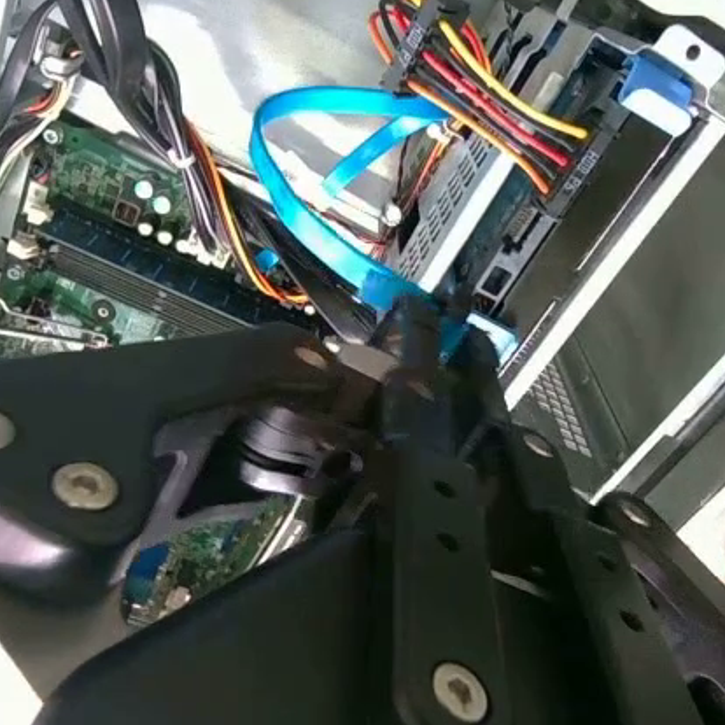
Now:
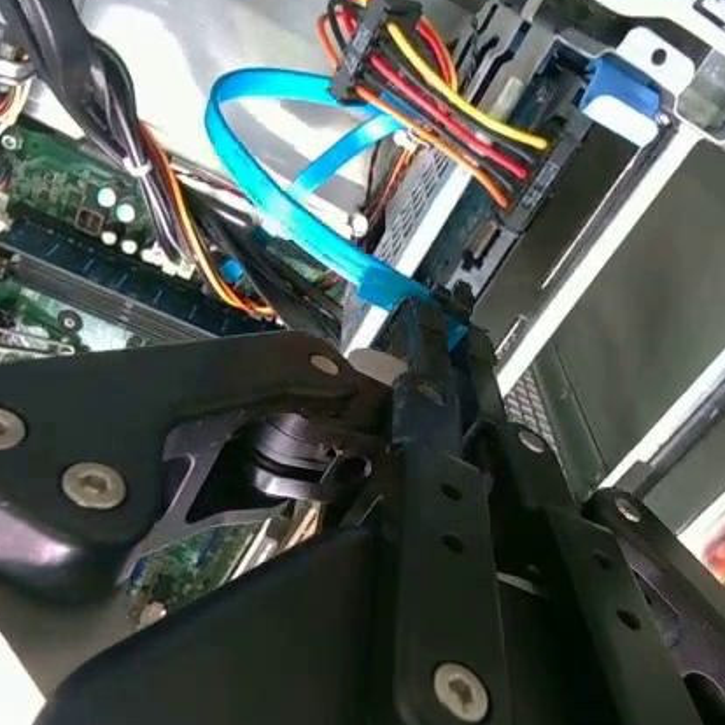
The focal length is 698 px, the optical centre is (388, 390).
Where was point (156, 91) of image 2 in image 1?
[192, 88]
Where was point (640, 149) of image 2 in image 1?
[672, 140]
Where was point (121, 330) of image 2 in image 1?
[153, 318]
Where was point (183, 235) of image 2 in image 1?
[221, 225]
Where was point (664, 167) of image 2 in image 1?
[693, 157]
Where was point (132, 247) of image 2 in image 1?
[167, 238]
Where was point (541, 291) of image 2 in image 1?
[576, 274]
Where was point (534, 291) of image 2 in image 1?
[570, 274]
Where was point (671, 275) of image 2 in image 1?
[691, 264]
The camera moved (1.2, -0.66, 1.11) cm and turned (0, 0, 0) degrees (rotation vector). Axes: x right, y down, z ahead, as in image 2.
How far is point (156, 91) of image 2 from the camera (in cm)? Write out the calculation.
Same point in image 1: (192, 88)
Lens distortion: small
Without the rotation = (192, 88) rotated by (0, 0, 0) degrees = (192, 88)
Shift in x = 192 - 156 = 36 px
Pixels from centre = 192 - 388 = -196 px
Depth = (focal length * move right - pixels from centre * move ahead) / shift = (698 * 1.2 - (-196) * 1.11) / 36 = (837.6 - (-217.56)) / 36 = 1055.16 / 36 = 29.3 cm
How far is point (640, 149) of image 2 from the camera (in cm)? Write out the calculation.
Same point in image 1: (672, 140)
Lens distortion: small
Without the rotation = (672, 140) rotated by (0, 0, 0) degrees = (672, 140)
Shift in x = 672 - 640 = 32 px
Pixels from centre = 672 - 388 = 284 px
Depth = (focal length * move right - pixels from centre * move ahead) / shift = (698 * 1.2 - 284 * 1.11) / 32 = (837.6 - 315.24) / 32 = 522.36 / 32 = 16.3 cm
